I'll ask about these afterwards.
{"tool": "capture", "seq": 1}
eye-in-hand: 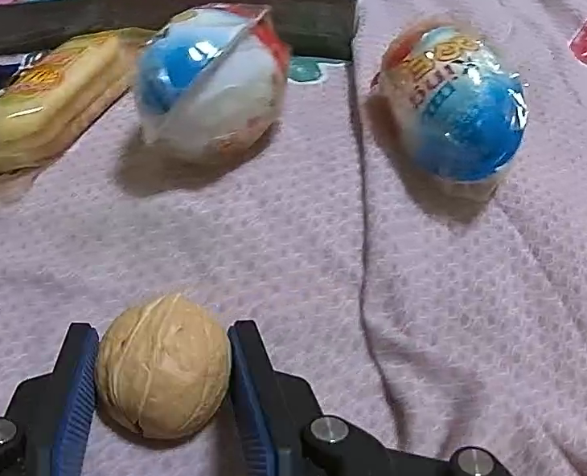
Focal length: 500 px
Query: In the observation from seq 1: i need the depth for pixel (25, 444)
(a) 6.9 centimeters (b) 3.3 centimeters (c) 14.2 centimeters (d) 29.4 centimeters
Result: (a) 6.9 centimeters
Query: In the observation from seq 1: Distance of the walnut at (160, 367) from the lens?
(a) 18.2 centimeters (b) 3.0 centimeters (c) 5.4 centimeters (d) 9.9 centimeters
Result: (d) 9.9 centimeters
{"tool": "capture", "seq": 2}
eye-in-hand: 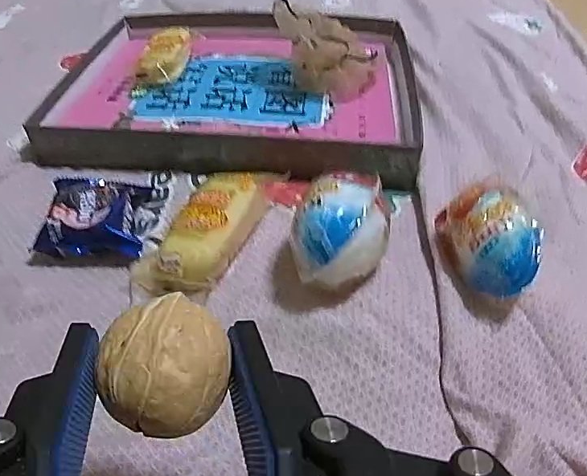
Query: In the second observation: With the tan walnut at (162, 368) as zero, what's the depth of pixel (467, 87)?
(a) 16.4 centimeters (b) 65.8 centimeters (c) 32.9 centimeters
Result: (c) 32.9 centimeters
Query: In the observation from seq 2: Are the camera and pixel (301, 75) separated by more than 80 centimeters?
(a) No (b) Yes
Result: (a) No
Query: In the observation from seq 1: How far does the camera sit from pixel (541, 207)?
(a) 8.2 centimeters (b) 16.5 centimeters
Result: (b) 16.5 centimeters
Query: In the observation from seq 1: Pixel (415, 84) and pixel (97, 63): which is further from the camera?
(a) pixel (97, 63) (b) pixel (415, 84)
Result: (a) pixel (97, 63)
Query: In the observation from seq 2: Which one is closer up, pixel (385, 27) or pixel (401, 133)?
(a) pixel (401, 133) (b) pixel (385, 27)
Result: (a) pixel (401, 133)
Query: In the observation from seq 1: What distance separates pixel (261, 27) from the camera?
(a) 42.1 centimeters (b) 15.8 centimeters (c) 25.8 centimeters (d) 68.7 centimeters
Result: (b) 15.8 centimeters
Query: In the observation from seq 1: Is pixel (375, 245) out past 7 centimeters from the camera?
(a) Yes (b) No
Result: (a) Yes
